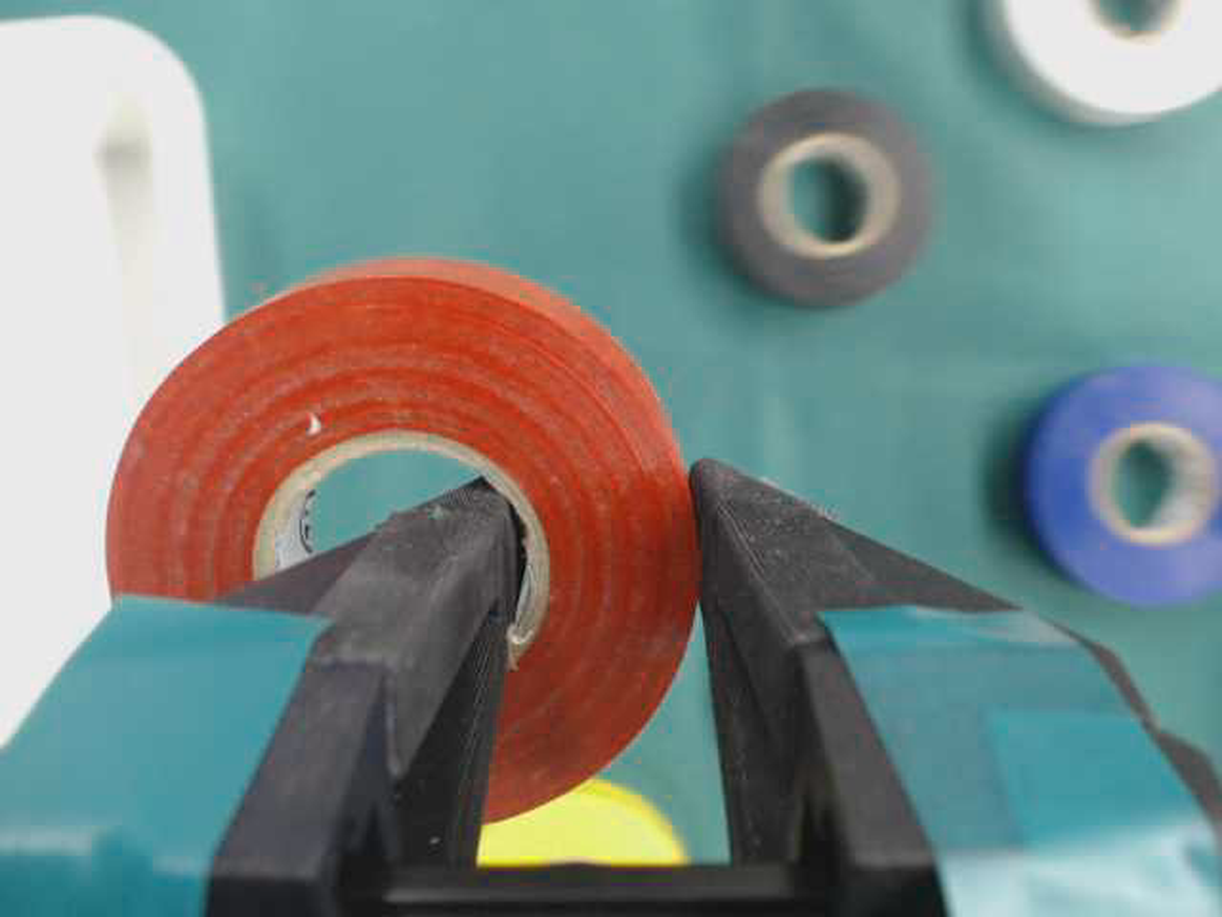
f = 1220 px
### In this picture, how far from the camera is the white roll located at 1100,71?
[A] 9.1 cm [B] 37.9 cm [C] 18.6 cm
B

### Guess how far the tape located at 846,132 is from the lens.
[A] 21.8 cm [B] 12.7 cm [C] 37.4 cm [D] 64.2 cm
C

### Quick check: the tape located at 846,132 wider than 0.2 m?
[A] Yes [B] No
B

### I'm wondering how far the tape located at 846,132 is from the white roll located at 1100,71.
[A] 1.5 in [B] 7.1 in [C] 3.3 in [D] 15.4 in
C

